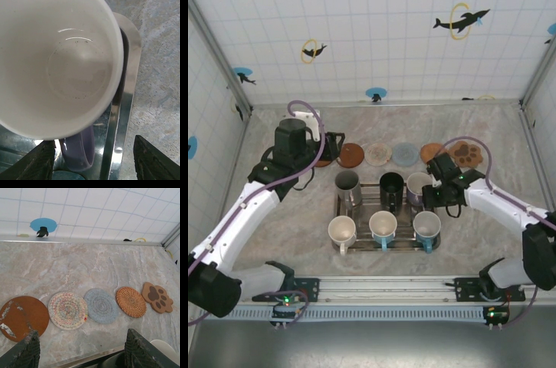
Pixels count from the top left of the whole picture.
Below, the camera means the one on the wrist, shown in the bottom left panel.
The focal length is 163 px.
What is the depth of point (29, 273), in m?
0.449
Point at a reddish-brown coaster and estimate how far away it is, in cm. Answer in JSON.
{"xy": [23, 316], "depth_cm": 36.4}
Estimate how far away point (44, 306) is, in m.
0.394
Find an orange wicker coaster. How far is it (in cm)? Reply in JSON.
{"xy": [131, 301], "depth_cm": 50.5}
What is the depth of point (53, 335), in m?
0.374
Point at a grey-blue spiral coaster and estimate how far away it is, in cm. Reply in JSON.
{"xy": [101, 305], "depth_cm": 45.8}
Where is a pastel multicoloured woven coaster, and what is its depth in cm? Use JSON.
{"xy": [67, 310], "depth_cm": 41.4}
